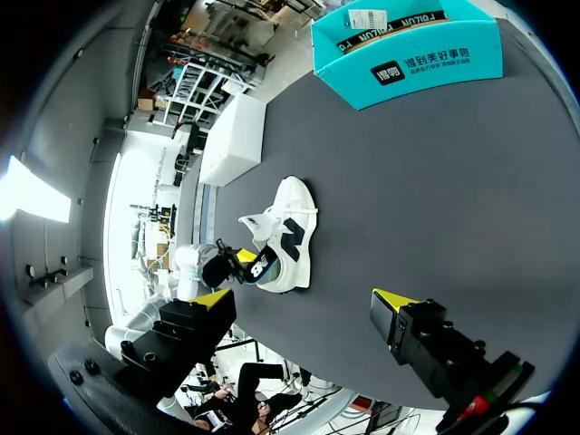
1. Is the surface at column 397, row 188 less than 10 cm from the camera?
no
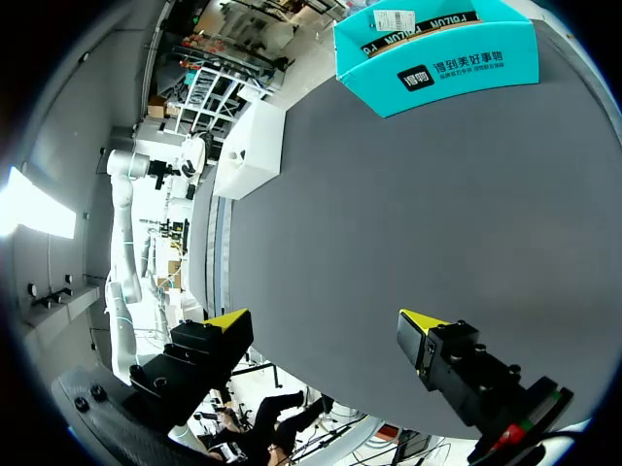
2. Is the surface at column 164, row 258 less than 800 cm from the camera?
yes
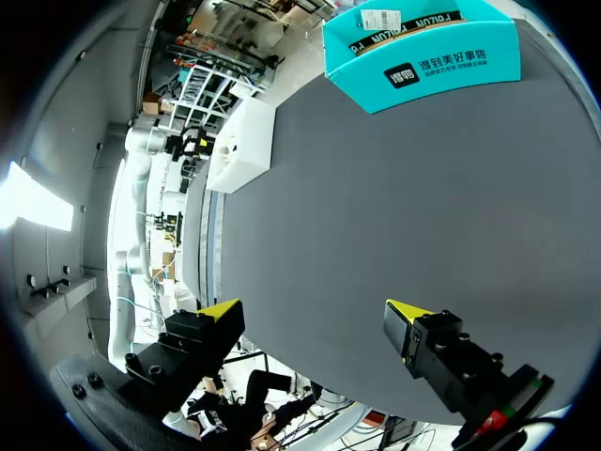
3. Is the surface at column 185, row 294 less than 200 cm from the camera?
no
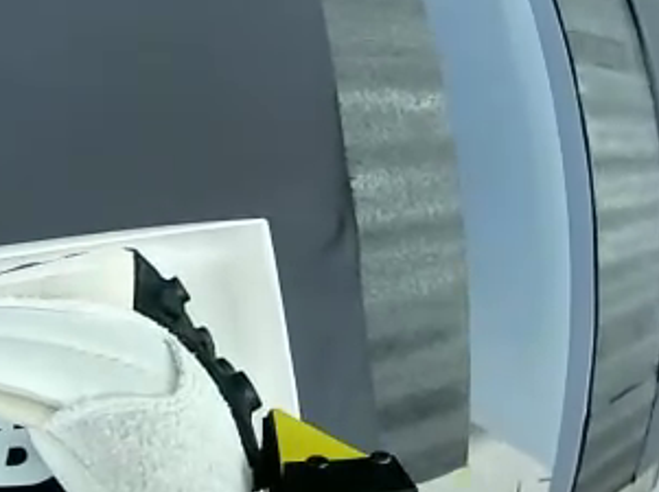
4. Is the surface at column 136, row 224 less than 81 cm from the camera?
yes
